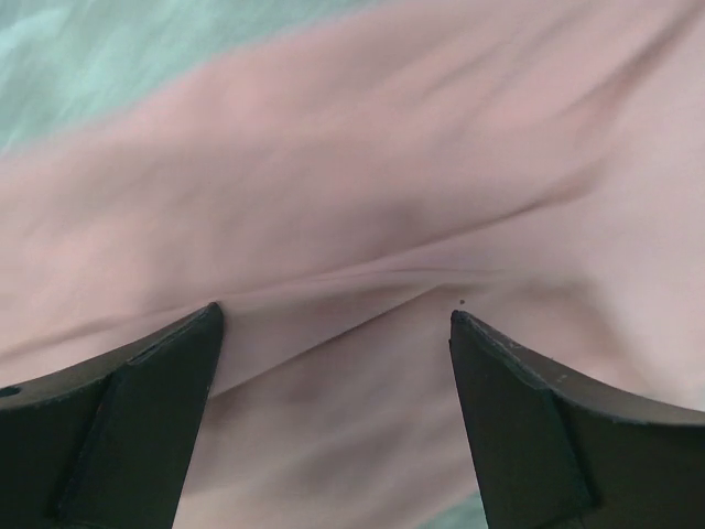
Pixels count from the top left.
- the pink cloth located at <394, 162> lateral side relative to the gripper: Right.
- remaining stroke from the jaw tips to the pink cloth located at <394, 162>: 6.2 centimeters.
